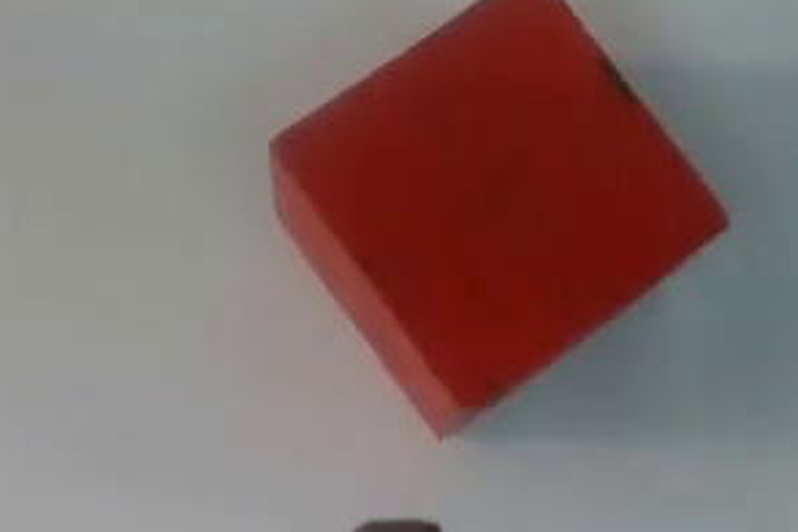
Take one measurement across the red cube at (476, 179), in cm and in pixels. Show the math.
True size ~ 4.8 cm
Opposite edges: (391, 61), (587, 332)
Apparent size = sqrt((587 - 391)**2 + (332 - 61)**2) = 334 px
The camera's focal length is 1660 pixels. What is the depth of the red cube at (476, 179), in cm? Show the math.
Depth = focal length * true size / apparent size = 1660 * 4.8 / 334 = 23.9 cm
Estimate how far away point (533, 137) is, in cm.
24.1
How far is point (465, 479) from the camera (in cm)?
27.6
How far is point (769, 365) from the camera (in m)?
0.287
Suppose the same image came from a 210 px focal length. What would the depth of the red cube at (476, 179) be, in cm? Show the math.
Depth = focal length * true size / apparent size = 210 * 4.8 / 334 = 3.0 cm
